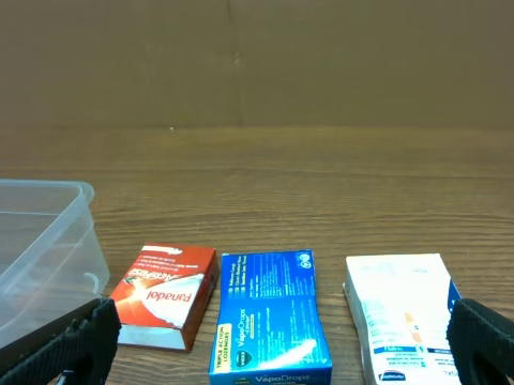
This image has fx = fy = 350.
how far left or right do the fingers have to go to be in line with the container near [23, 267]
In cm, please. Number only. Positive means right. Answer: -16.8
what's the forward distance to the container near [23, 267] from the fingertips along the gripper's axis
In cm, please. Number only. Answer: 11.1
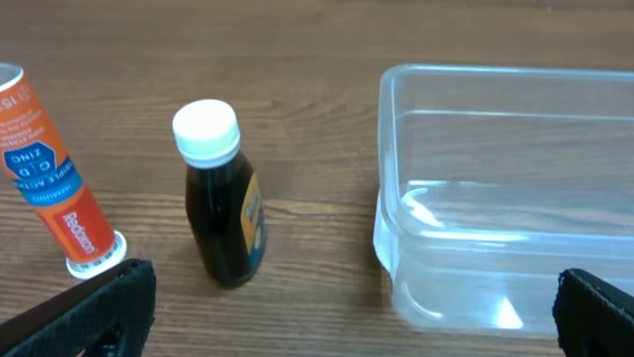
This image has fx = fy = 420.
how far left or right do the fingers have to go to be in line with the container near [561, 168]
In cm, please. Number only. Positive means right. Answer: 15.3
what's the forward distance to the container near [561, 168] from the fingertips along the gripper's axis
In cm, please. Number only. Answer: 19.6
